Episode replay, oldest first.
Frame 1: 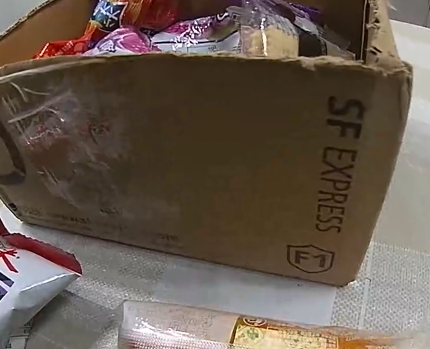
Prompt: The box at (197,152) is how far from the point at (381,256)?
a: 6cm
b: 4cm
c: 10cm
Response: c: 10cm

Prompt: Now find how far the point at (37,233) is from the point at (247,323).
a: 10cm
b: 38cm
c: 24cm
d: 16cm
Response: d: 16cm

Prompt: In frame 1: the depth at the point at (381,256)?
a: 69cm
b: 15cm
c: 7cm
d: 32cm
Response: b: 15cm

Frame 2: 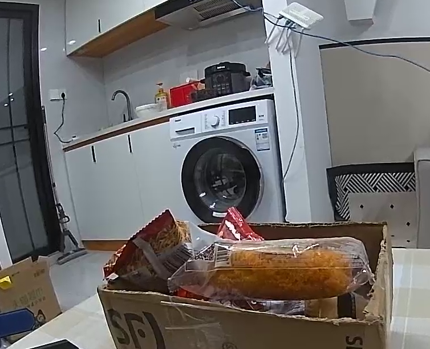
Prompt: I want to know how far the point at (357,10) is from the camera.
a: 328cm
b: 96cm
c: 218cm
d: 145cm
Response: c: 218cm

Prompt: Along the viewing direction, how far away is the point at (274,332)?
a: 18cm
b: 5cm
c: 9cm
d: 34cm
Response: a: 18cm

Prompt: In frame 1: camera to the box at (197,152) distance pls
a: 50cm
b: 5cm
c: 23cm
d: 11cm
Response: d: 11cm

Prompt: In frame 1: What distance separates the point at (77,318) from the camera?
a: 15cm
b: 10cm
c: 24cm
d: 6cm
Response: a: 15cm

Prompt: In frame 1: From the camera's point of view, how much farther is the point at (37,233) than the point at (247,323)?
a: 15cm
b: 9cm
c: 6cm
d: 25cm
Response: b: 9cm

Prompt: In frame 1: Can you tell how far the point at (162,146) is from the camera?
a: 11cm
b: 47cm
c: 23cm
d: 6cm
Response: a: 11cm

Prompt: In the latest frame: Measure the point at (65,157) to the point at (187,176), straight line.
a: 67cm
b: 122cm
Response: b: 122cm

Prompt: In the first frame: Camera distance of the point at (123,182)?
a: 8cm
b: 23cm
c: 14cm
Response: c: 14cm

